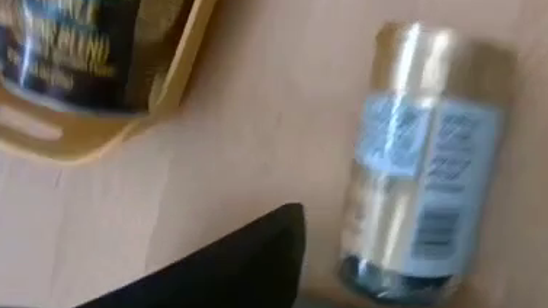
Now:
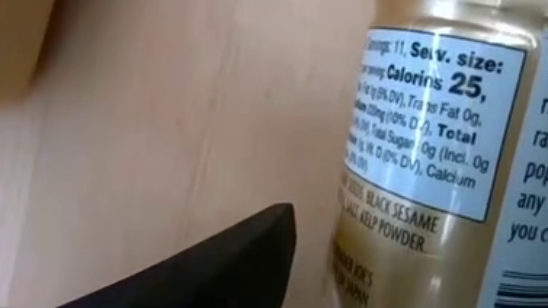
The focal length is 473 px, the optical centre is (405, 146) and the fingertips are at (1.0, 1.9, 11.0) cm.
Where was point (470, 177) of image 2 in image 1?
[407, 164]
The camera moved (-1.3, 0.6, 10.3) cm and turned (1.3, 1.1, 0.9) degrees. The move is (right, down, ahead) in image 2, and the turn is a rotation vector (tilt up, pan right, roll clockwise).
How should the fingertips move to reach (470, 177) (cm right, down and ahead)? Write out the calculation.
Match in image 1: (407, 164)
Lens distortion: small
With the camera's turn undone = (407, 164) rotated by (-1.3, -1.1, -0.9) degrees = (398, 175)
Disparity in x = 398 - 470 = -72 px
Pixels from centre = 398 - 405 = -7 px
Depth = (focal length * move right - pixels from centre * move ahead) / disparity = (473 * (-1.3) - (-7) * 10.3) / (-72) = (-614.9 - (-72.1)) / (-72) = -542.8 / (-72) = 7.5 cm
Right of the camera = (x - centre x) * depth / focal length = (470 - 405) * 7.5 / 473 = 1.0 cm
Down from the camera = (y - centre y) * depth / focal length = (177 - 146) * 7.5 / 473 = 0.5 cm
From the fingertips = (right, down, depth) - fingertips = (1.0, 0.5, 7.5) - (1.0, 1.9, 11.0) = (0.0, -1.4, -3.5) cm
Would the fingertips close on that exact spot? no
